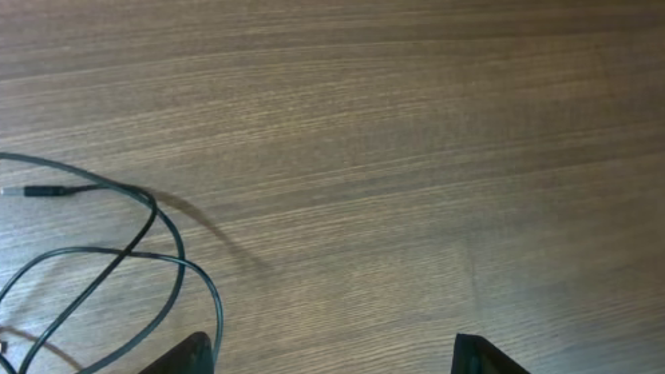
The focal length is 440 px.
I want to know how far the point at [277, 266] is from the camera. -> Depth: 12.4 in.
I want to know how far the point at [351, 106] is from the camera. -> Depth: 13.7 in.
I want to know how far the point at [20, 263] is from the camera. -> Depth: 11.6 in.
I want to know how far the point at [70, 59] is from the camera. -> Depth: 12.9 in.
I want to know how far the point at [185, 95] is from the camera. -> Depth: 13.1 in.
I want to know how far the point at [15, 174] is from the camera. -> Depth: 12.0 in.
